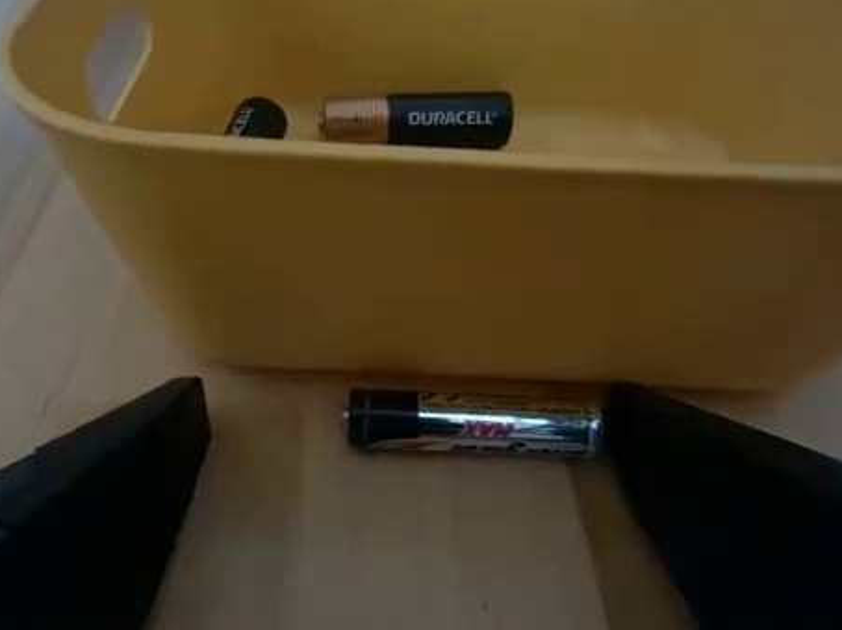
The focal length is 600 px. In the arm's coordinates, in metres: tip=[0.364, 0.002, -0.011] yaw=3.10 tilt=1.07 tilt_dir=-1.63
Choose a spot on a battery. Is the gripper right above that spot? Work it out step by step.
Battery: at (399, 419)
Where the gripper would land: (403, 407)
Gap right in the image ≈ -0.002 m
Gap up in the image ≈ -0.008 m
Image right, in the arm's axes = (cos(yaw), sin(yaw)) = (cos(3.10), sin(3.10)) = (-0.999, 0.042)
Image up, in the arm's axes = (-sin(yaw), cos(yaw)) = (-0.042, -0.999)
Move = gap right × image right + gap up × image up = -0.002 × (-0.999, 0.042) + (-0.008) × (-0.042, -0.999) = (0.002, 0.008) m
Target = tip + move = (0.364, 0.002) + (0.002, 0.008) = (0.366, 0.010) m
Length of the move = √(0.002² + 0.008²) = 0.008 m
Lined up (within 0.02 m)? 0.008 < 0.02, so yes
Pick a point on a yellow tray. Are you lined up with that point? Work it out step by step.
Yellow tray: at (687, 241)
Where the gripper would land: (403, 407)
Gap right in the image ≈ 0.029 m
Gap up in the image ≈ -0.007 m, after correcting for the viewing angle (in raw pixels, the point is above the landing spot)
Image right, in the arm's axes = (cos(yaw), sin(yaw)) = (cos(3.10), sin(3.10)) = (-0.999, 0.042)
Image up, in the arm's axes = (-sin(yaw), cos(yaw)) = (-0.042, -0.999)
Move = gap right × image right + gap up × image up = 0.029 × (-0.999, 0.042) + (-0.007) × (-0.042, -0.999) = (-0.029, 0.008) m
Target = tip + move = (0.364, 0.002) + (-0.029, 0.008) = (0.335, 0.010) m
Length of the move = √((-0.029)² + 0.008²) = 0.030 m
Lined up (within 0.02 m)? 0.030 ≥ 0.02, so no
